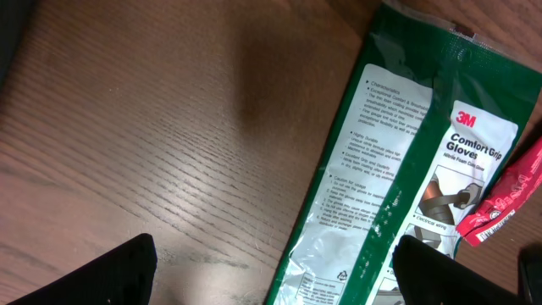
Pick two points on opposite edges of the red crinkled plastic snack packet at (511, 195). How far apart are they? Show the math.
Physical span: about 2.5 cm
Edge pixels: (496, 183), (522, 205)
Apparent span = sqrt((522 - 496)^2 + (205 - 183)^2) = 34 px
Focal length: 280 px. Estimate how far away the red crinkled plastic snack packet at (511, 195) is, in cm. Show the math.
Distance from the camera = focal length * physical span / apparent span = 280 * 2.5 / 34 = 20.6 cm
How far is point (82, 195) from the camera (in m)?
0.200
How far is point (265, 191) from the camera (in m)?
0.206
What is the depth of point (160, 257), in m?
0.214
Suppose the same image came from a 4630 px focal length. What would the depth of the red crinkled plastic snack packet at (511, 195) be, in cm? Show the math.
Distance from the camera = focal length * physical span / apparent span = 4630 * 2.5 / 34 = 340.4 cm
